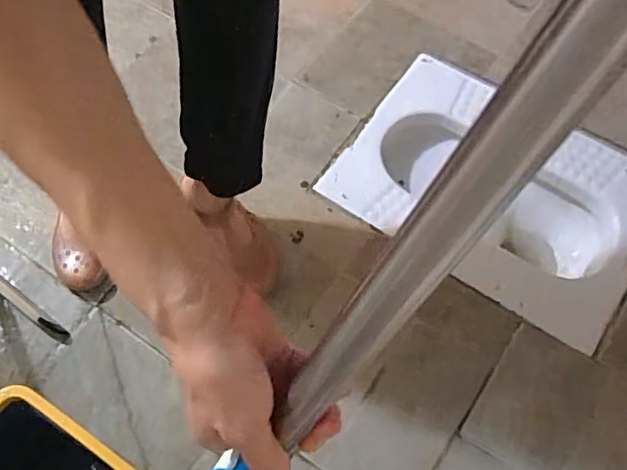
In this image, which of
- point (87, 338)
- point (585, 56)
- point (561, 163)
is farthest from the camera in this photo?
point (561, 163)

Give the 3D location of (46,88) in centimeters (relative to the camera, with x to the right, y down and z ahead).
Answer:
(-12.9, -6.9, 26.2)

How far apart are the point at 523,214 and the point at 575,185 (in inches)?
3.86

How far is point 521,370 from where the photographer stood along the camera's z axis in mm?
961

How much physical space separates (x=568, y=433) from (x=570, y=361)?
0.396ft

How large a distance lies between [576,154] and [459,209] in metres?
1.030

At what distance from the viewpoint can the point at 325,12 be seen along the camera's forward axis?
125.2 cm

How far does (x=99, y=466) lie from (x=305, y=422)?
55.2 cm

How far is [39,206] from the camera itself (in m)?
0.966

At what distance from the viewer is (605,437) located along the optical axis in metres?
0.931

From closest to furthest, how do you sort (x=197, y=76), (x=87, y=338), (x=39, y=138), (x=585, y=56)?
(x=585, y=56) → (x=39, y=138) → (x=197, y=76) → (x=87, y=338)

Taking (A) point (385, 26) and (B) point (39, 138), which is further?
(A) point (385, 26)

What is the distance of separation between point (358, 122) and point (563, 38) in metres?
0.978

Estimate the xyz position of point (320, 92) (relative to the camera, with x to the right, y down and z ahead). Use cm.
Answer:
(-0.2, -26.5, 115.7)

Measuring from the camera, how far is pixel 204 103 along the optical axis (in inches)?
24.96

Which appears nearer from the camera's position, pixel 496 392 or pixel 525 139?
pixel 525 139

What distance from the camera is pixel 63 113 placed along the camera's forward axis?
0.267m

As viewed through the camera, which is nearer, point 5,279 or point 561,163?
point 5,279

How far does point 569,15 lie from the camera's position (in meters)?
0.174

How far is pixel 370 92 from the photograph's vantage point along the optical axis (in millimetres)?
1180

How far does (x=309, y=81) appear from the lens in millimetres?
1163

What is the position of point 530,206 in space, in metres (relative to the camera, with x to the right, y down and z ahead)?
(0.397, -0.042, 1.207)

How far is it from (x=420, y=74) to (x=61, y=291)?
0.797 metres
